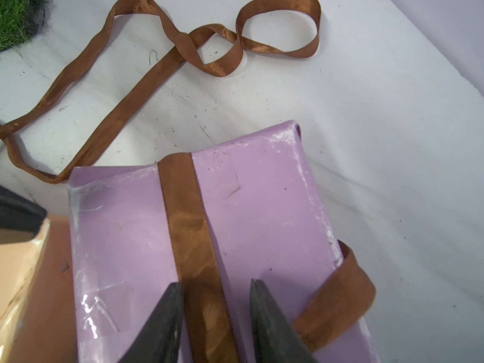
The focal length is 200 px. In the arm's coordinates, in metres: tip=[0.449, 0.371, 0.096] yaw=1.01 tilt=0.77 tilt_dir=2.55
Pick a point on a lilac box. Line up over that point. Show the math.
Lilac box: pixel (122, 251)
Going straight down, the gripper lands at: (214, 293)
Offset right in the image ≈ -0.046 m
Offset up in the image ≈ 0.017 m
Image right, in the arm's axes = (cos(yaw), sin(yaw)) = (cos(1.01), sin(1.01)) = (0.532, 0.847)
Image up, in the arm's axes = (-sin(yaw), cos(yaw)) = (-0.847, 0.532)
Move = offset right · image right + offset up · image up = -0.046 · (0.532, 0.847) + 0.017 · (-0.847, 0.532) = (-0.039, -0.030) m
Target = tip + move = (0.449, 0.371) + (-0.039, -0.030) = (0.410, 0.341) m
Distance to move = √((-0.039)² + (-0.030)²) = 0.049 m
Already lined up (within 0.02 m)? 0.049 ≥ 0.02, so no
